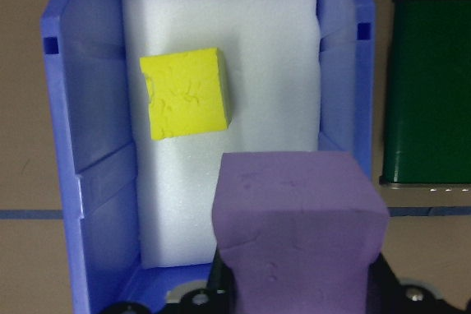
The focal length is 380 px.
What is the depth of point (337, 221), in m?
0.126
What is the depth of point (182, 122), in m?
0.291
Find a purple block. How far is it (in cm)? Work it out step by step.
Pixel: (297, 238)
Opposite edges: (215, 236), (384, 236)
Size in the image = 384 - 215 = 169 px
Physical size ≈ 5.7 cm
Depth = focal length · physical size / size in the image = 380 · 5.7 / 169 = 12.8 cm
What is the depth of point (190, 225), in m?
0.362
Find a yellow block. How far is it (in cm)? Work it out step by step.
Pixel: (187, 92)
Opposite edges: (180, 53), (192, 134)
Size in the image = √((192 - 180)² + (134 - 53)²) = 82 px
Physical size ≈ 6.2 cm
Depth = focal length · physical size / size in the image = 380 · 6.2 / 82 = 28.7 cm
